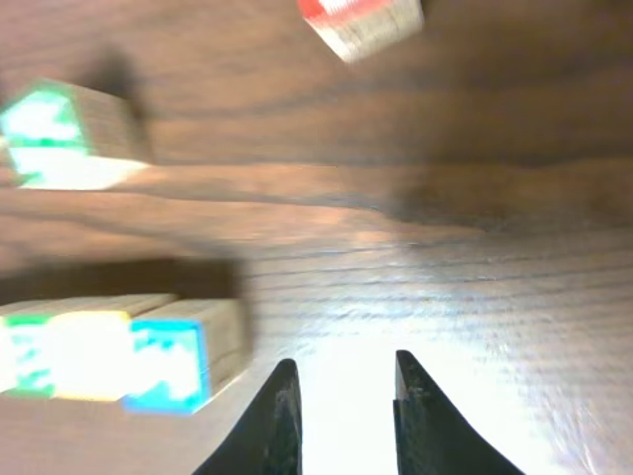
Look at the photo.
Depth to pixel (421,339), please. (Unit: inches) Format: JSON
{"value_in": 5.8}
What's the z-distance of pixel (223,434) from the camera in inches? Format: JSON
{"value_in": 7.0}
Is pixel (25,199) or pixel (628,396) the nearer one? Format: JSON
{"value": "pixel (628,396)"}
Let me know the depth of pixel (447,248). (Unit: inches) Format: JSON
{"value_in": 5.6}
What's the distance to pixel (365,425) from the camera position in inches? Format: JSON
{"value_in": 6.2}
What distance separates pixel (243,359) from the camera in inches? Format: JSON
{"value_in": 6.7}
What's the 3D distance pixel (628,396) to pixel (223,434) in inches? Format: JSON
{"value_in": 5.8}
